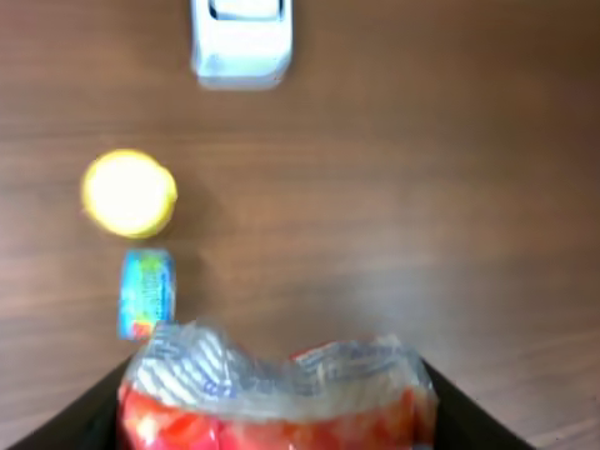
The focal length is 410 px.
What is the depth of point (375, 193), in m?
0.46
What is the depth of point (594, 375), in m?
0.54
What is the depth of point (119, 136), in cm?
37.7
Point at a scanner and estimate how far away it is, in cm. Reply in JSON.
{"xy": [240, 36], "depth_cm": 36.1}
